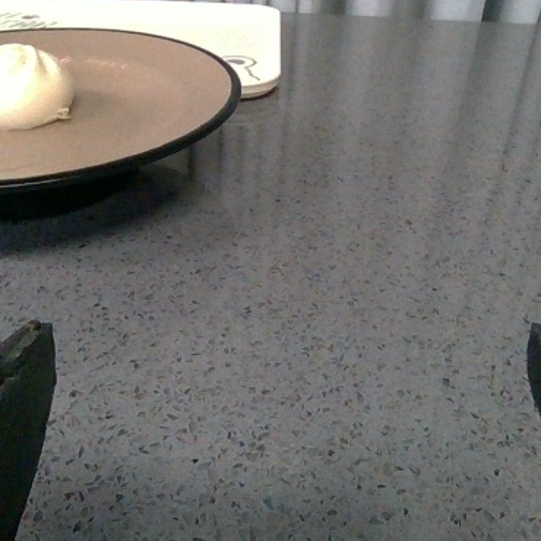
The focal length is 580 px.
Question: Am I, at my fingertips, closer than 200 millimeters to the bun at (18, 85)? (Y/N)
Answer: N

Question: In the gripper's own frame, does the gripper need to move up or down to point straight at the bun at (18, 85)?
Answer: down

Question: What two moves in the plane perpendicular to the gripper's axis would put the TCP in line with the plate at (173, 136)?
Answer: 0.033 meters left, then 0.026 meters down

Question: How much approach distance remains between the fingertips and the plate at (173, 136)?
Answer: 0.149 meters

